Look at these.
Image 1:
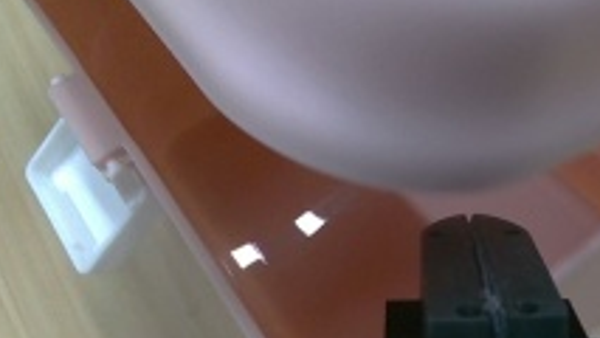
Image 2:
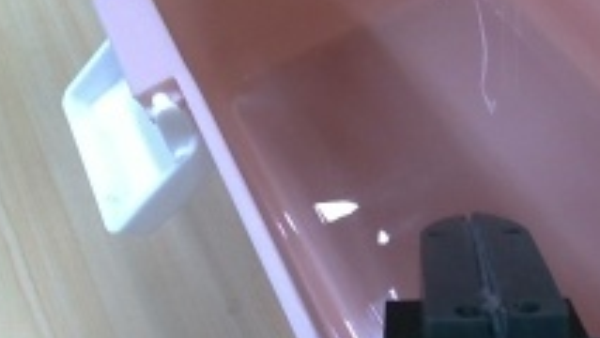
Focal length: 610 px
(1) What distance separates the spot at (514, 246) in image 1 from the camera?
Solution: It's 97 mm away.
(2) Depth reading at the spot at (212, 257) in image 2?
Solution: Around 248 mm.
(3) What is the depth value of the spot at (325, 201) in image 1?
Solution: Estimated at 289 mm.
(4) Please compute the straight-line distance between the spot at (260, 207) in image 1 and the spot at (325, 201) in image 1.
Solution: Roughly 30 mm in a straight line.
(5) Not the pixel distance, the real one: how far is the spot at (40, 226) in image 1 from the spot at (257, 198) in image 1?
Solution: Best guess: 106 mm.
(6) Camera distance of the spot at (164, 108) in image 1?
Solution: 313 mm, roughly.
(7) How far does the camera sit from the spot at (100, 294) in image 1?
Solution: Its depth is about 288 mm.
